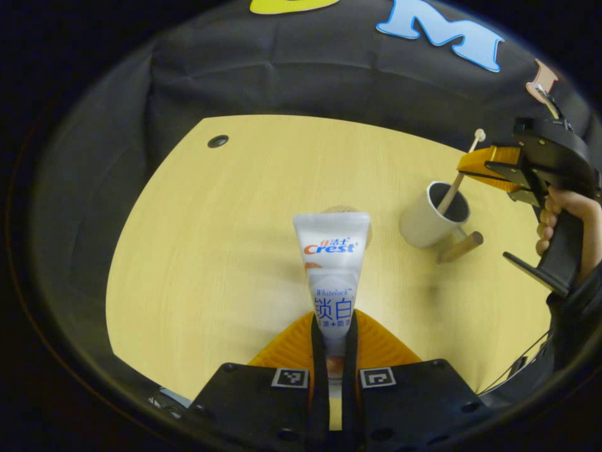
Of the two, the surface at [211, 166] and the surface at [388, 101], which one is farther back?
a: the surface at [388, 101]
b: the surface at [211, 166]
a
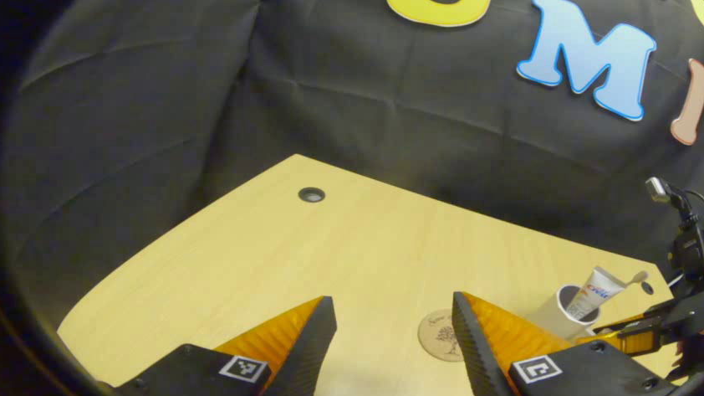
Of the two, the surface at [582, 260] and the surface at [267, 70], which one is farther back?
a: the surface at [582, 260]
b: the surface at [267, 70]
b
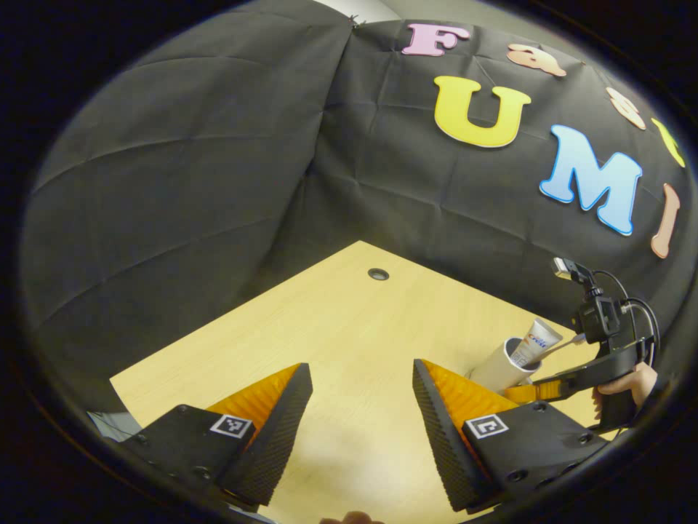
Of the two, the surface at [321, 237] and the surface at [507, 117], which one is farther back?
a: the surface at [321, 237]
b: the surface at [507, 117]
a
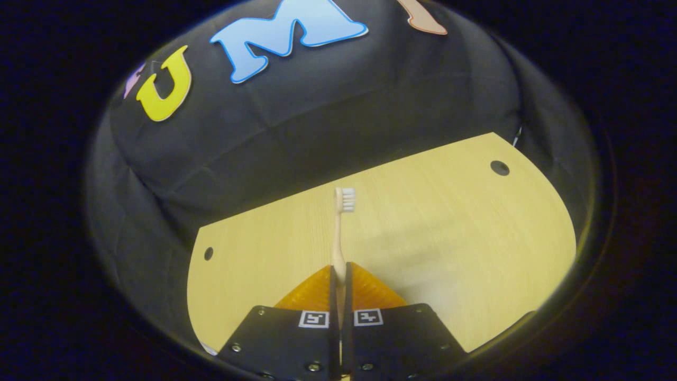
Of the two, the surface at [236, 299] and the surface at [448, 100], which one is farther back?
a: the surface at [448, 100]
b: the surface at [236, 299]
a
